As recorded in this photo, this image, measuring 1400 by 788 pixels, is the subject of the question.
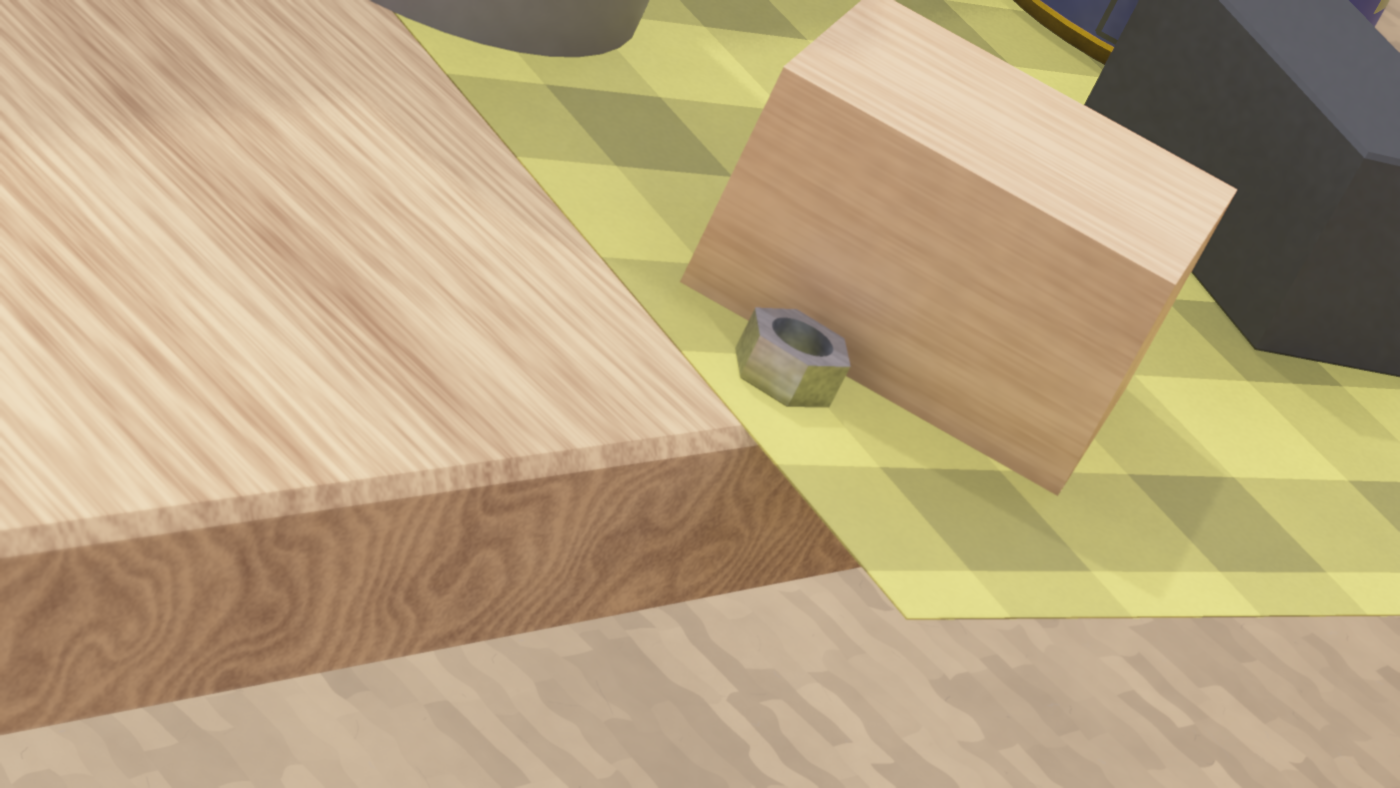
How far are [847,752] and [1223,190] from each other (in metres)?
1.750

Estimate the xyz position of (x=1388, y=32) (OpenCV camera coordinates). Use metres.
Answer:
(0.757, -0.397, 3.965)

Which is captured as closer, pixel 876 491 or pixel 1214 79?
pixel 876 491

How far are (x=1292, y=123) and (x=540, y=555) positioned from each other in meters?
0.163

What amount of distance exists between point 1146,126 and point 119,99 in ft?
0.607

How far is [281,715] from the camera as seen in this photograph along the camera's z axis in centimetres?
201.2

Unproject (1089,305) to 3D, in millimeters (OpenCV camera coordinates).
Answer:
(50, -11, 465)

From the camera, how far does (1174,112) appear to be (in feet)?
1.866

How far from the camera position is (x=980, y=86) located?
0.491 meters

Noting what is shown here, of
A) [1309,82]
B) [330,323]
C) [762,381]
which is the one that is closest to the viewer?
[330,323]

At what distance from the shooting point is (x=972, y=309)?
47.0 cm

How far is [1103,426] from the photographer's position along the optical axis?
0.500 meters

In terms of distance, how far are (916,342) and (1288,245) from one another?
91 millimetres

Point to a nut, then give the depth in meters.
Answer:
[792, 358], 0.461 meters

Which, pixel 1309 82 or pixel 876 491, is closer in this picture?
pixel 876 491

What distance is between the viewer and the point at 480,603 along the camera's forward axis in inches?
17.15

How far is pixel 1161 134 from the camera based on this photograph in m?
0.571

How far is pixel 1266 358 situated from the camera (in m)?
0.544
